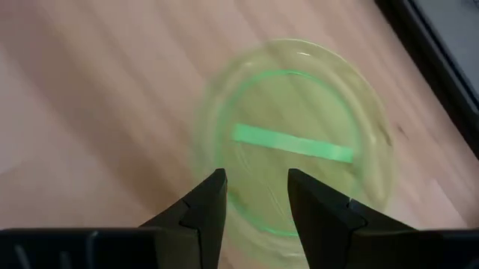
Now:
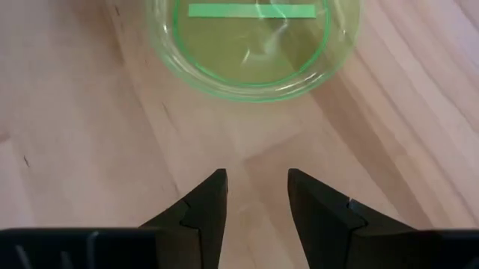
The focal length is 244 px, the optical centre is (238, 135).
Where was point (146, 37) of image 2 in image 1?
out of view
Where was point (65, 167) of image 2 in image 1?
out of view
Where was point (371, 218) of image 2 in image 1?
on the gripper
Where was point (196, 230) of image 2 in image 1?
on the gripper
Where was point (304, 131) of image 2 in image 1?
[44, 153]
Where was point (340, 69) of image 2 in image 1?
[94, 67]
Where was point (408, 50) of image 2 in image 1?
[178, 40]
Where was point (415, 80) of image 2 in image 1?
[187, 74]
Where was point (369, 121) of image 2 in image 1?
[133, 128]
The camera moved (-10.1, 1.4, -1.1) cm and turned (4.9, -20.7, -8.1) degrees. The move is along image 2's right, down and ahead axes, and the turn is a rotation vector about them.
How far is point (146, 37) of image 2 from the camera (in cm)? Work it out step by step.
In image 1: out of view, so can't triangulate
Depth ≈ 18.7 cm
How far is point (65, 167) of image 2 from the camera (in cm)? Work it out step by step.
In image 1: out of view, so can't triangulate
Depth ≈ 16.6 cm
